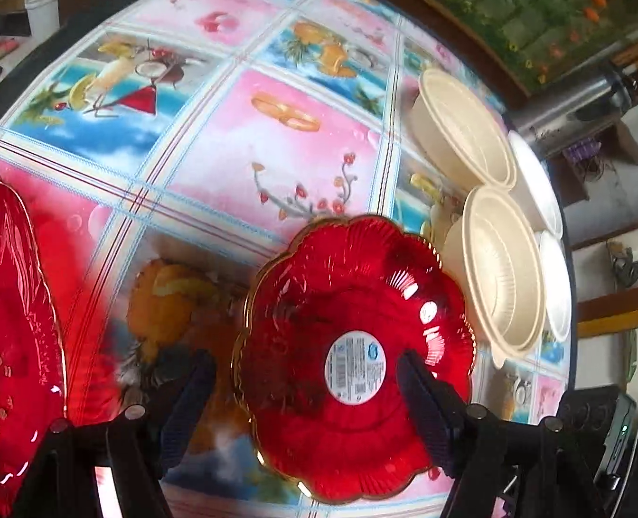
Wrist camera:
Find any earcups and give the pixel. I can't tell, because I don't see any earcups.
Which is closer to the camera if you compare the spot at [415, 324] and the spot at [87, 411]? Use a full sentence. For the spot at [415, 324] versus the spot at [87, 411], closer to the camera is the spot at [87, 411].
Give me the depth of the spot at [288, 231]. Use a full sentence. Looking through the camera, the spot at [288, 231] is about 16.6 centimetres away.
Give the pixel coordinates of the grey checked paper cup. There isn't a grey checked paper cup in this view.
